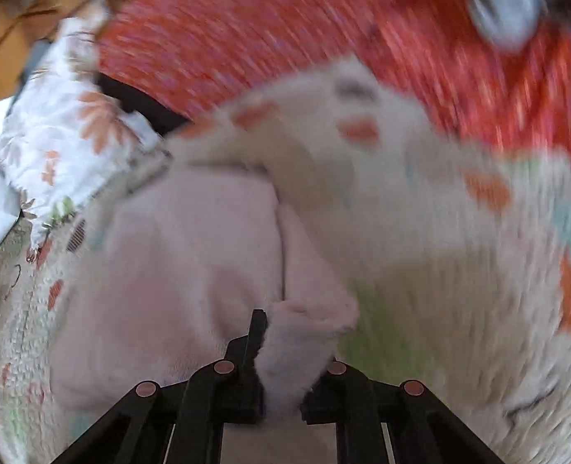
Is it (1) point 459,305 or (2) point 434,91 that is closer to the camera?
(1) point 459,305

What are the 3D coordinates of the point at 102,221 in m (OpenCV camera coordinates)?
(-0.303, -0.023, 0.343)

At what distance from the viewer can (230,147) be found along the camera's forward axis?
33.8 cm

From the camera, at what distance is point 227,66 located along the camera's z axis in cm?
42.9

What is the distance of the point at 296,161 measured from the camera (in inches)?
11.38

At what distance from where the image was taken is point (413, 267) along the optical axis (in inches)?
6.97

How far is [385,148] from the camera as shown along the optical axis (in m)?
0.267

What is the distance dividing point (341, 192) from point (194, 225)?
5.59 inches

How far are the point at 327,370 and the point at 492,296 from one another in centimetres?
15.5

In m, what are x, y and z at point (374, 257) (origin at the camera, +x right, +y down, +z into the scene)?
(0.071, 0.019, 0.194)

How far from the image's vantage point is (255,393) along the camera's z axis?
0.209 ft

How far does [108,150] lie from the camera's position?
0.390 m

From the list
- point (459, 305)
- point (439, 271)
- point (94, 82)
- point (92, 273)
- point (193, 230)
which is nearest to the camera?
point (459, 305)

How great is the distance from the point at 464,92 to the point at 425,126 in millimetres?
98

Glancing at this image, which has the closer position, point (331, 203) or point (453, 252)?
point (453, 252)

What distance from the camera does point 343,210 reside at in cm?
23.2

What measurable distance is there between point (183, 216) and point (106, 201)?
0.939 feet

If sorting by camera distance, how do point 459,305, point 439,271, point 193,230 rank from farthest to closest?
point 193,230, point 439,271, point 459,305

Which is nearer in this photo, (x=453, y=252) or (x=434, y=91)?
(x=453, y=252)

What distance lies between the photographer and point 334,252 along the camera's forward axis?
0.677 ft

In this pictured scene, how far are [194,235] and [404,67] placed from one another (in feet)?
1.342

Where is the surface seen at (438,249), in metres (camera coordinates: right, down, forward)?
(0.124, 0.012, 0.179)

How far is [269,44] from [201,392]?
0.551m
